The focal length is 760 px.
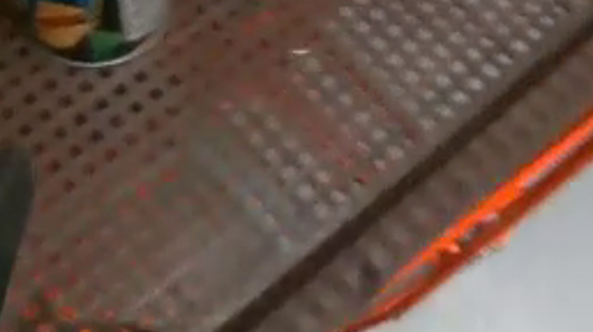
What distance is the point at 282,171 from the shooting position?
31.8cm

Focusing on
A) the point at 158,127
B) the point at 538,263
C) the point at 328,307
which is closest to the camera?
the point at 328,307

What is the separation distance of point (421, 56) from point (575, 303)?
0.862m

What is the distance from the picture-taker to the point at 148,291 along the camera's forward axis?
0.296 m

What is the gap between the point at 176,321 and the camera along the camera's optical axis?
0.294 meters

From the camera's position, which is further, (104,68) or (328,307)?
(104,68)

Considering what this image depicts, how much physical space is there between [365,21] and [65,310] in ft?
0.608

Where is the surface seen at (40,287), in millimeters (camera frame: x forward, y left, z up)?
(290, 100, -47)

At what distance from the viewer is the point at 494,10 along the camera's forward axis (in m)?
0.366

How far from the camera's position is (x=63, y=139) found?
0.308m

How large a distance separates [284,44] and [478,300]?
0.817 m

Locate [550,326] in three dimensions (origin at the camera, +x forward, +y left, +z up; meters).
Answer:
(1.080, -0.361, -0.229)

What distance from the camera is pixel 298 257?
1.002 feet

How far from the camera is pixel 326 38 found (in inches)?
13.66

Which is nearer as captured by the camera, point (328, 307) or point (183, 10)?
point (328, 307)

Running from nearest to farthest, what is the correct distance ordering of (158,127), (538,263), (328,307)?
(328,307)
(158,127)
(538,263)

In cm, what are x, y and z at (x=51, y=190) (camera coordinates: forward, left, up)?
(30.1, 9.9, -1.0)

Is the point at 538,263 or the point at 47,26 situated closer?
the point at 47,26

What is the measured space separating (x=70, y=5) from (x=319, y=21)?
11.7 cm

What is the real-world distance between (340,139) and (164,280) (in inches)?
3.77

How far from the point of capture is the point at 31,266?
29.1 centimetres

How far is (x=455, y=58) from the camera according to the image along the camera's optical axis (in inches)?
13.82
